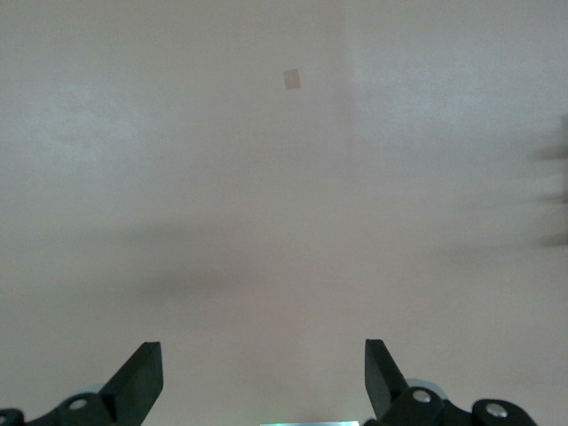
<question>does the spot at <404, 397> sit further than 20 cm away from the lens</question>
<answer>no</answer>
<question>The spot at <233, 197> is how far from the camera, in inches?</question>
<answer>23 in</answer>
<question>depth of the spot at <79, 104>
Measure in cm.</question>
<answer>57 cm</answer>
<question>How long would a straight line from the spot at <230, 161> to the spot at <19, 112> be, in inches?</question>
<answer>14 in</answer>
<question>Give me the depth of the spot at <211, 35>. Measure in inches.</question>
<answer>22 in</answer>
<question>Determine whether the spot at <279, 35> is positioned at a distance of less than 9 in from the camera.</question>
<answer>no</answer>
